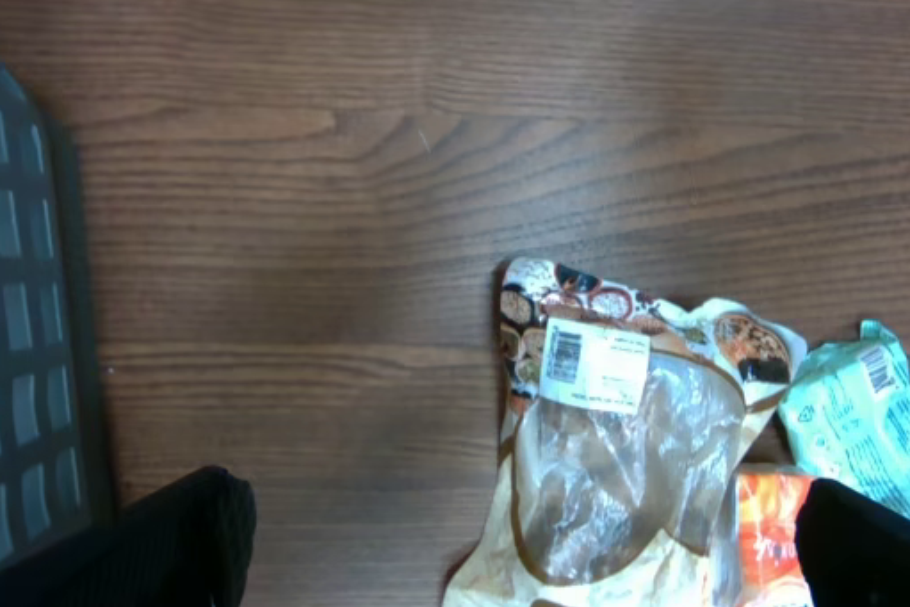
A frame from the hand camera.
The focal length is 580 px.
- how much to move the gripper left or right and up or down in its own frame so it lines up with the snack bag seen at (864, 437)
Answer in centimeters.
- Right: 18.8 cm; down: 13.3 cm
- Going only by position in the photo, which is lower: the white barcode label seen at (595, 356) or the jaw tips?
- The jaw tips
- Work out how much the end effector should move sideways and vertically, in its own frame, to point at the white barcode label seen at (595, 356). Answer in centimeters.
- Right: 3.5 cm; down: 7.1 cm
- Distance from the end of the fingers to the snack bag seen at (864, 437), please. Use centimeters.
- 29.1 cm
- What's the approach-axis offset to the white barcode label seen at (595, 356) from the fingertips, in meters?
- 0.160 m
